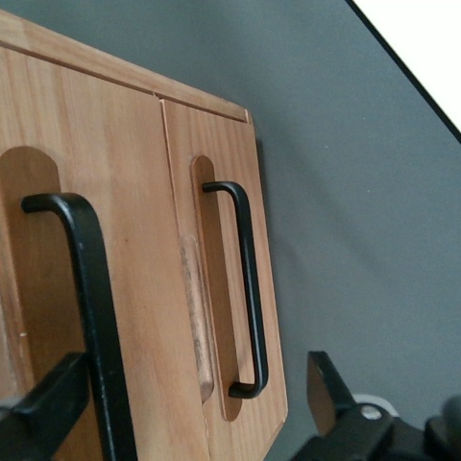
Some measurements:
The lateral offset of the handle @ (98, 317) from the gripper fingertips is 35mm to the left.
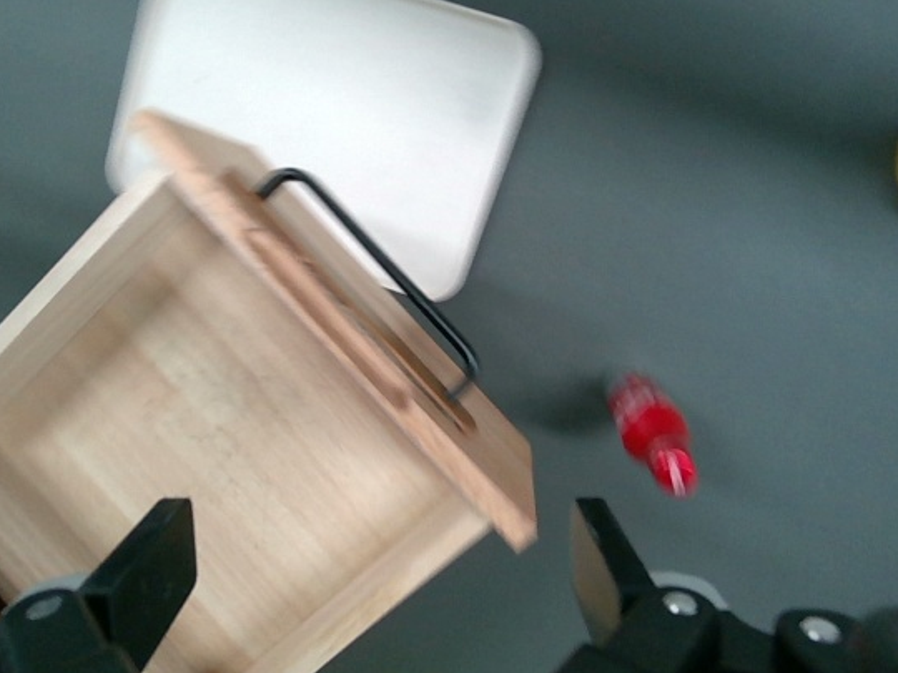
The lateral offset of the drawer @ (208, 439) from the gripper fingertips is 114mm to the left.
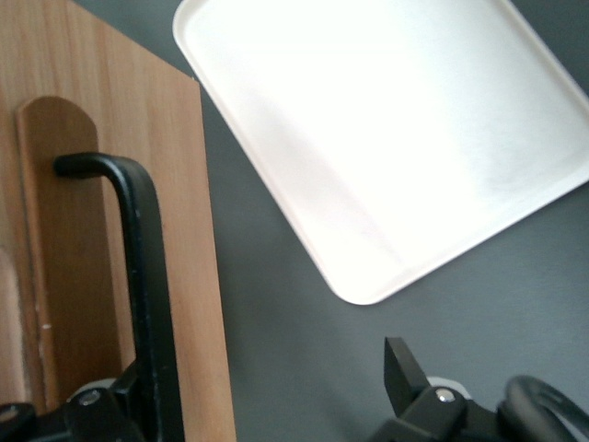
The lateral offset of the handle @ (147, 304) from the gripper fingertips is 39mm to the left.
